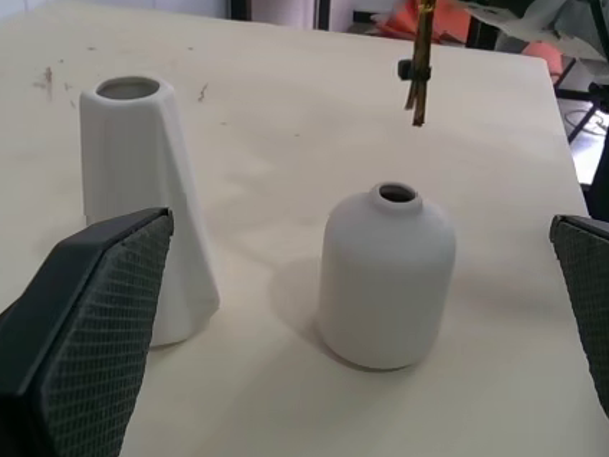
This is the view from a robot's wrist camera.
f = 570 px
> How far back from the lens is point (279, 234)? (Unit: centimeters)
It's about 41.2 cm away.
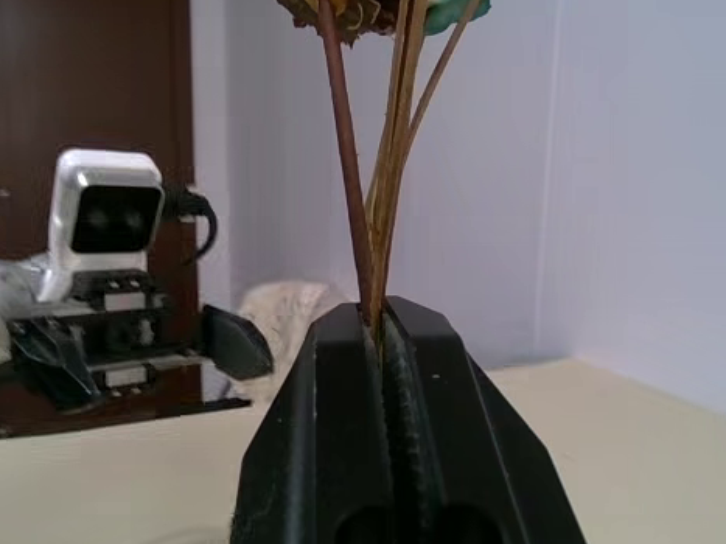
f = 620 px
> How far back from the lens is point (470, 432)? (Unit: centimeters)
It's about 6.5 cm away.
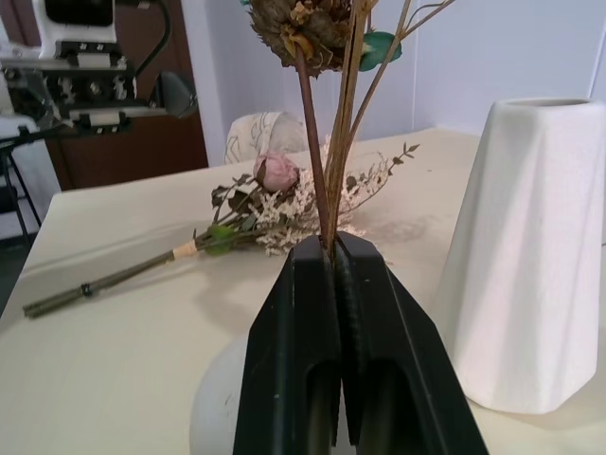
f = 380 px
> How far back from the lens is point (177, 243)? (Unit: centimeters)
It's about 39.6 cm away.
